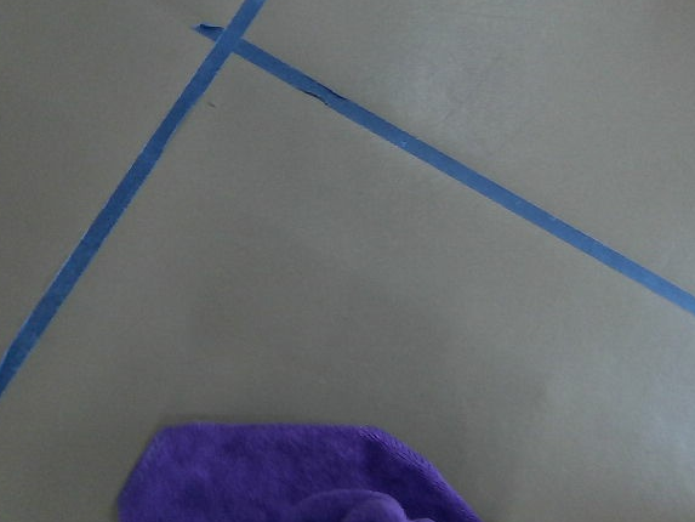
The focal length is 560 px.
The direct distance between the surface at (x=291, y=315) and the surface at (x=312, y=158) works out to 9 centimeters.
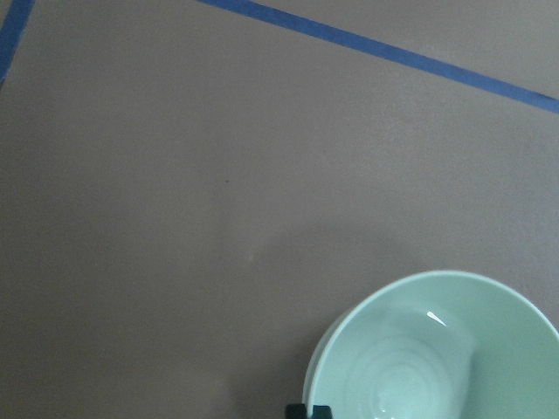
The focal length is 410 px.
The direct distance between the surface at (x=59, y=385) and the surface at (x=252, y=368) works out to 9 centimeters.
